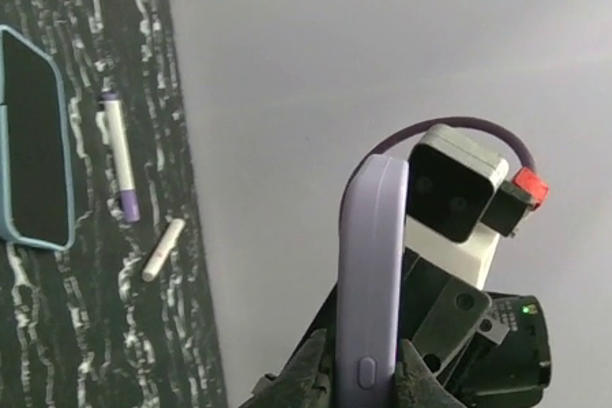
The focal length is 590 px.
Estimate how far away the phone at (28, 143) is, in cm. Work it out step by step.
Physical size ≈ 15.3 cm
Edge pixels: (22, 35), (34, 245)
Apparent size = sqrt((34 - 22)^2 + (245 - 35)^2) = 210 px
Distance from the camera = focal length * physical size / apparent size = 590 * 15.3 / 210 = 43.0 cm
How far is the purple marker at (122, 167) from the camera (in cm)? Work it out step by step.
Physical size ≈ 12.8 cm
Edge pixels: (109, 91), (133, 222)
Apparent size = sqrt((133 - 109)^2 + (222 - 91)^2) = 133 px
Distance from the camera = focal length * physical size / apparent size = 590 * 12.8 / 133 = 56.8 cm
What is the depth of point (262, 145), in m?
0.826
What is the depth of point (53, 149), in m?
0.442
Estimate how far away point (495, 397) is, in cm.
35.2
